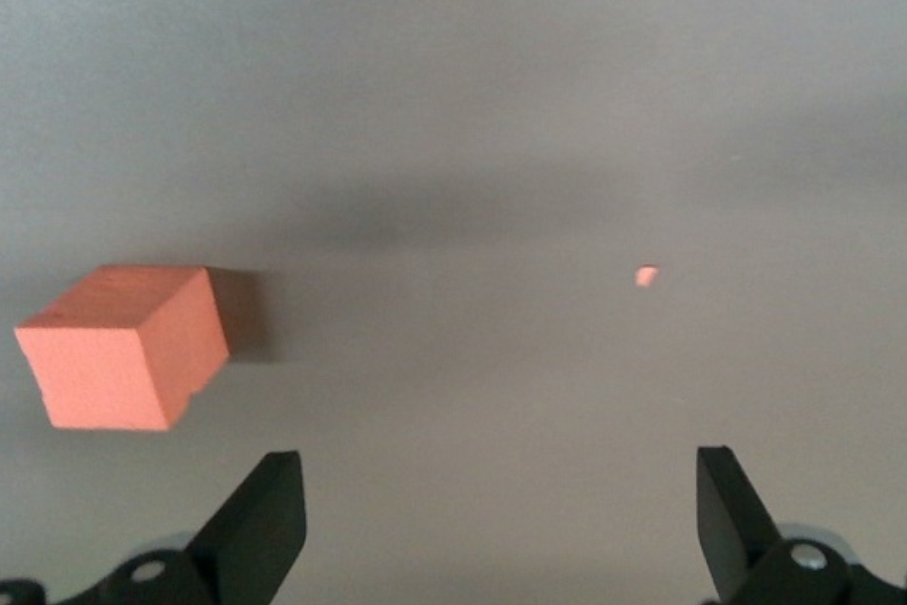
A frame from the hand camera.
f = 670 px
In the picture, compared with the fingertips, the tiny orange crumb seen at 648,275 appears higher.
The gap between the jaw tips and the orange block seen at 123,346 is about 24 centimetres.
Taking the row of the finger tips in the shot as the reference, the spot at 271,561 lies below it.
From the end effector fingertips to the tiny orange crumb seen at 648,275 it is 20 centimetres.
